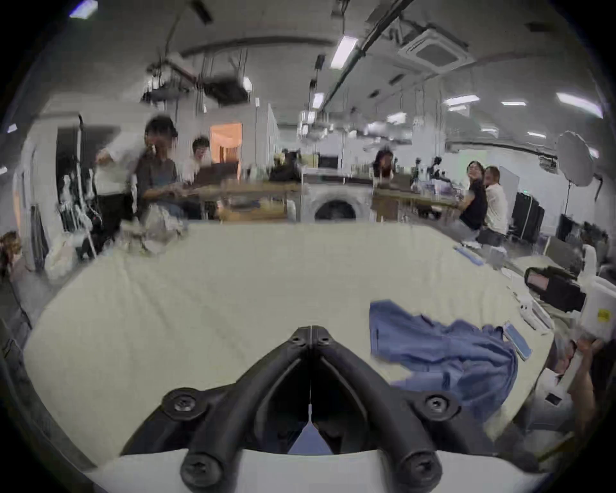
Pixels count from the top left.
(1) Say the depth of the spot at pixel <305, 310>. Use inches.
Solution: 15.9 in
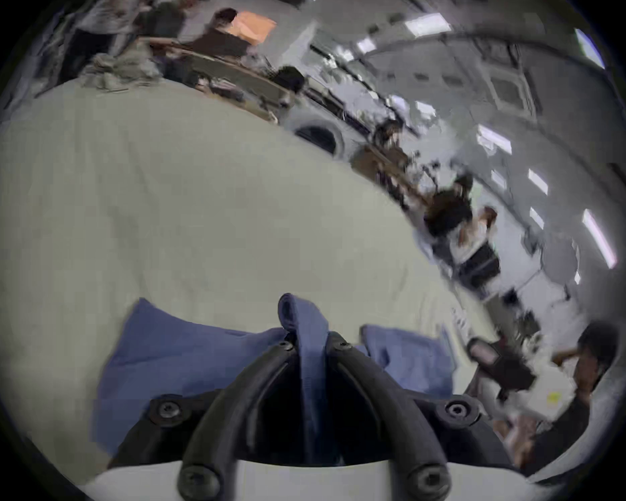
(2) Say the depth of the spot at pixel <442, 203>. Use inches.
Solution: 56.8 in
